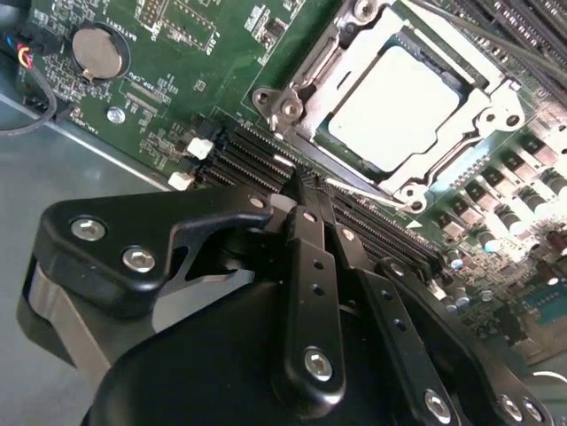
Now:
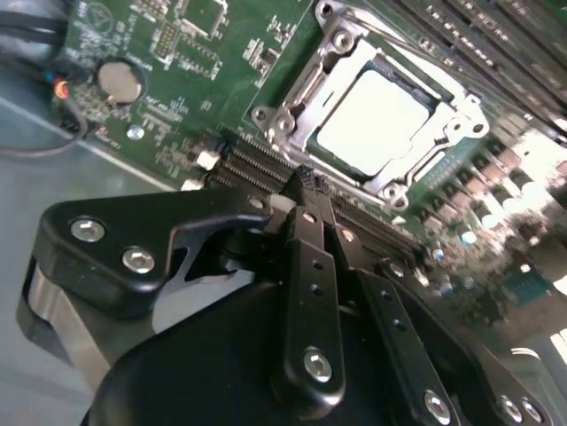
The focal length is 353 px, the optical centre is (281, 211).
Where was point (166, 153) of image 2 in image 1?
[153, 141]
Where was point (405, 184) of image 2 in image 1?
[425, 183]
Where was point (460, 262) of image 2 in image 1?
[478, 272]
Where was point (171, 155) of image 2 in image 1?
[158, 144]
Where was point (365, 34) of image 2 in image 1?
[391, 2]
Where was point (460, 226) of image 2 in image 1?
[482, 233]
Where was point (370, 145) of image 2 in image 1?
[389, 137]
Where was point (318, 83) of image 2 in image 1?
[333, 61]
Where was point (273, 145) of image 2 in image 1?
[276, 135]
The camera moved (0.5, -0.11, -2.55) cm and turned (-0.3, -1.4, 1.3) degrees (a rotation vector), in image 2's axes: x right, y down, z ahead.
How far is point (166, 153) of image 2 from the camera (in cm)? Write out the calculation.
Same point in image 1: (153, 141)
Lens distortion: small
Without the rotation = (153, 141) rotated by (0.3, 1.4, -1.3) degrees = (161, 142)
Parallax in y = 142 - 153 = -11 px
Pixels from centre = 142 - 211 = -69 px
Depth = (focal length · move down - pixels from centre · move ahead) / parallax = (353 · (-0.11) - (-69) · (-2.55)) / (-11) = (-38.83 - 175.95) / (-11) = -214.78 / (-11) = 19.5 cm
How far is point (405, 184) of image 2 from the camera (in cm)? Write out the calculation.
Same point in image 1: (425, 183)
Lens distortion: small
Without the rotation = (425, 183) rotated by (0.3, 1.4, -1.3) degrees = (435, 177)
Parallax in x = 435 - 405 = 30 px
Pixels from centre = 435 - 281 = 154 px
Depth = (focal length · move right - pixels from centre · move ahead) / parallax = (353 · 0.5 - 154 · (-2.55)) / 30 = (176.5 - (-392.7)) / 30 = 569.2 / 30 = 19.0 cm
